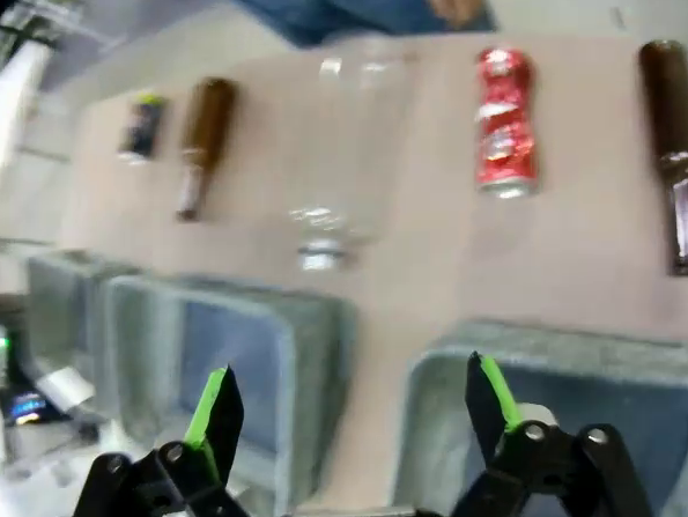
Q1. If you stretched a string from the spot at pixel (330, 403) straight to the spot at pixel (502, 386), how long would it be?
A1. about 0.297 metres

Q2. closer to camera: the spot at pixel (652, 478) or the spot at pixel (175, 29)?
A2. the spot at pixel (652, 478)

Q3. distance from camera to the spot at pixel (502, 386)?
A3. about 0.121 metres

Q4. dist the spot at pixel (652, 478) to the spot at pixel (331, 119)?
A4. about 0.486 metres

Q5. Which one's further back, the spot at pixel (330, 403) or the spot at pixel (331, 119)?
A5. the spot at pixel (331, 119)

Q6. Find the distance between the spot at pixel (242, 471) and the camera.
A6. about 0.449 metres

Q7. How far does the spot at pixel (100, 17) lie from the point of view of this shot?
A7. about 2.572 metres

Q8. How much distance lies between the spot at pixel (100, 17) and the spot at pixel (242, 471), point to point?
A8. about 3.553 metres

